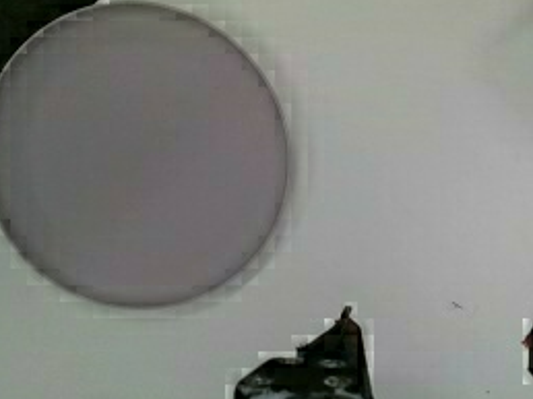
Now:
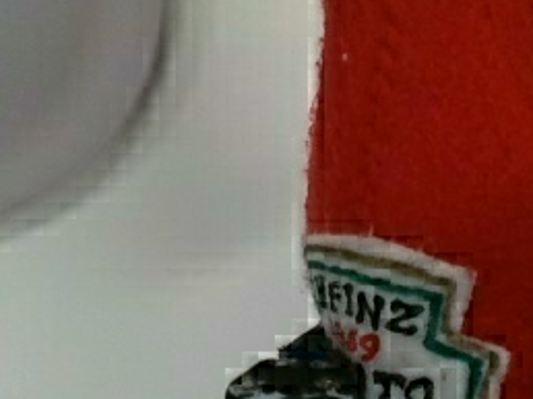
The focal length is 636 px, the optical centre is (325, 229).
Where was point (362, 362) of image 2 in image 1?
moved
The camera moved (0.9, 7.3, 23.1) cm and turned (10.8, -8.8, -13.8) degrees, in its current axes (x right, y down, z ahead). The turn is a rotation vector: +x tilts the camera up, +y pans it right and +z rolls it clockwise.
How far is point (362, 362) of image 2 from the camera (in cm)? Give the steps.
Match in image 1: it moved, so can't triangulate
Depth by eye ~ 13.2 cm
